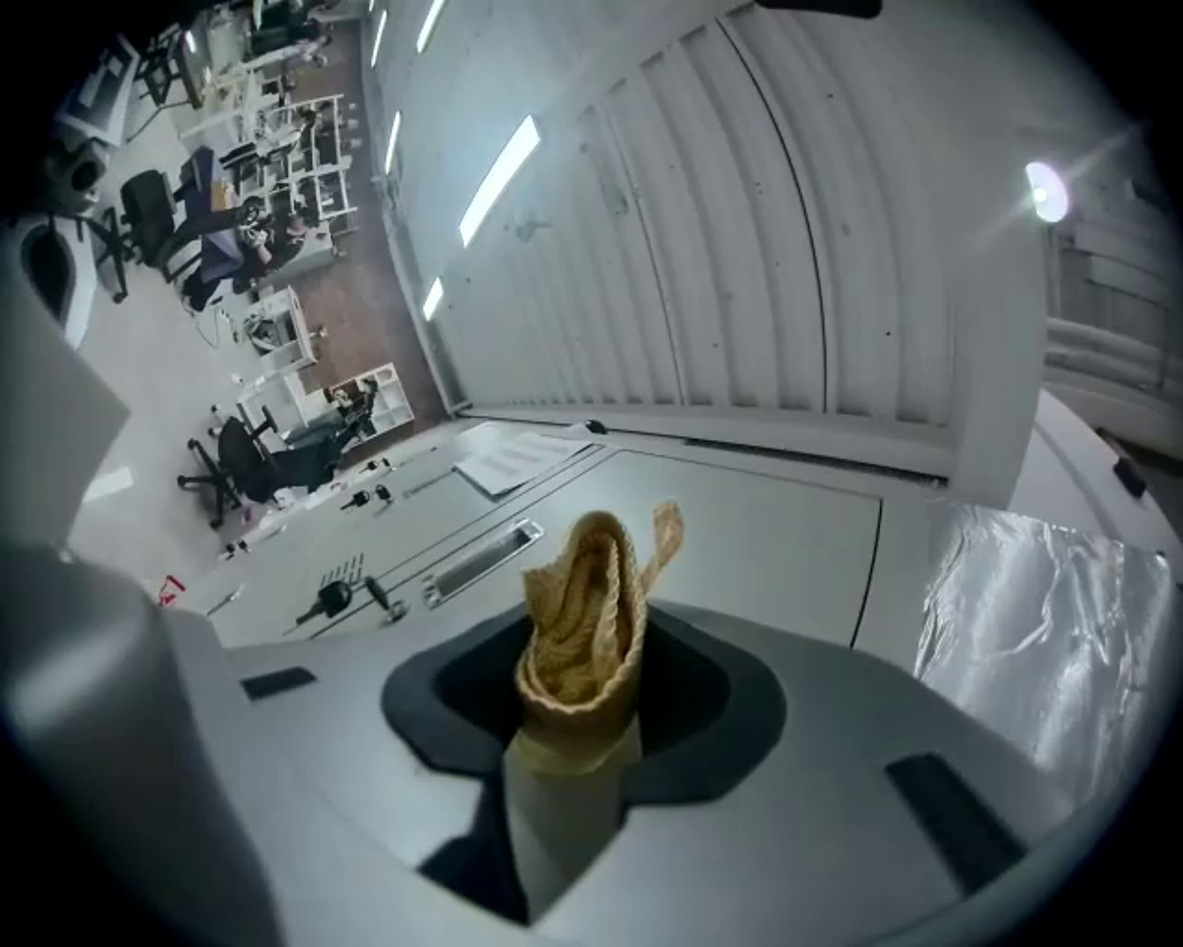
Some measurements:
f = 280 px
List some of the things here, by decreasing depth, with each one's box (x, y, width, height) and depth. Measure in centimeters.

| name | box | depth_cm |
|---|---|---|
| white shelf | [353, 363, 61, 74] | 420.8 |
| white paper sheet | [455, 433, 135, 63] | 40.3 |
| key | [364, 577, 43, 46] | 17.2 |

